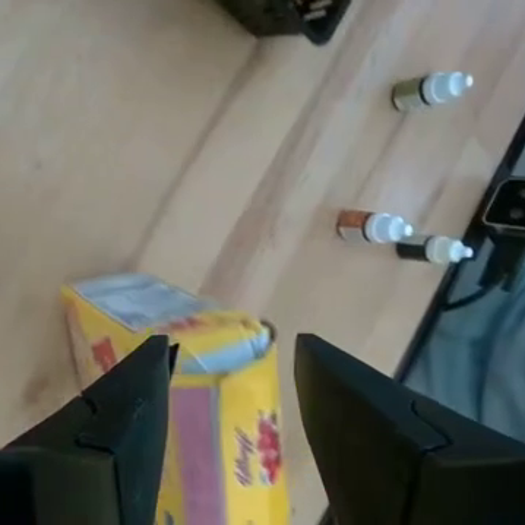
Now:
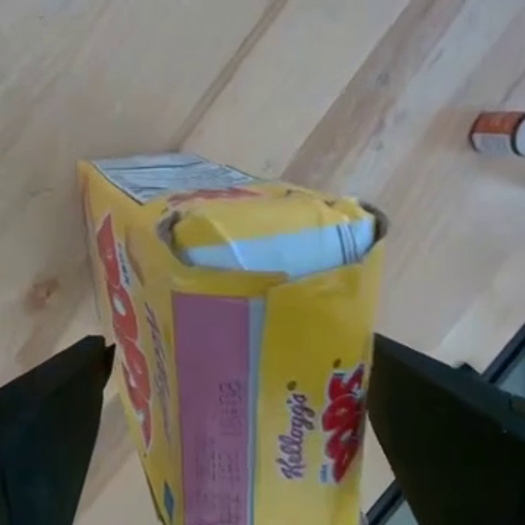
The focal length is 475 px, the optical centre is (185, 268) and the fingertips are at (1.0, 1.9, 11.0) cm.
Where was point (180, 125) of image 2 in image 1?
[132, 250]
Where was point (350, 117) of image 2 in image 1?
[251, 228]
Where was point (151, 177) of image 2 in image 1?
[127, 302]
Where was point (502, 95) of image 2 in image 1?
[353, 198]
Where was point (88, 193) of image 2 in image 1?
[75, 313]
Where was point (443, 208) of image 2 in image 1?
[327, 280]
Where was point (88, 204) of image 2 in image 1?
[75, 319]
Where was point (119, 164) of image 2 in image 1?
[96, 288]
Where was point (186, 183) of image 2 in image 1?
[154, 308]
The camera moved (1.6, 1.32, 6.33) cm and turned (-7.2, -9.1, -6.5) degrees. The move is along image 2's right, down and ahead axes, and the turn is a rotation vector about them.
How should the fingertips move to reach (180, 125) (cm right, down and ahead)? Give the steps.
Match in image 1: (132, 250)
Lens distortion: small
Corrected for the turn = (132, 250) rotated by (7.2, 9.1, 6.5) degrees = (213, 188)
Shift in y = 188 − 125 = 63 px
Pixels from centre = 188 − 268 = -80 px
Depth = (focal length × move down − pixels from centre × move ahead) / shift = (475 × 1.32 − (-80) × 6.33) / 63 = (627 − (-506.4)) / 63 = 1133.4 / 63 = 18.0 cm
Right of the camera = (x − centre x) × depth / focal length = (180 − 185) × 18.0 / 475 = -0.2 cm
Down from the camera = (y − centre y) × depth / focal length = (125 − 268) × 18.0 / 475 = -5.4 cm
Offset = (right, down, depth) − fingertips = (-0.2, -5.4, 18.0) − (1.0, 1.9, 11.0) = (-1.2, -7.3, 7.0) cm
Is that point where the fingertips would close? no
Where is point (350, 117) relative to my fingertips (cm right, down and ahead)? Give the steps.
Match in image 1: (251, 228)
Lens distortion: small
Corrected for the turn = (251, 228) rotated by (7.2, 9.1, 6.5) degrees = (340, 177)
Shift in y = 177 − 117 = 60 px
Pixels from centre = 177 − 268 = -91 px
Depth = (focal length × move down − pixels from centre × move ahead) / shift = (475 × 1.32 − (-91) × 6.33) / 60 = (627 − (-576.03)) / 60 = 1203.03 / 60 = 20.1 cm
Right of the camera = (x − centre x) × depth / focal length = (350 − 185) × 20.1 / 475 = 7.0 cm
Down from the camera = (y − centre y) × depth / focal length = (117 − 268) × 20.1 / 475 = -6.4 cm
Offset = (right, down, depth) − fingertips = (7.0, -6.4, 20.1) − (1.0, 1.9, 11.0) = (6.0, -8.3, 9.1) cm
Is that point where the fingertips would close? no
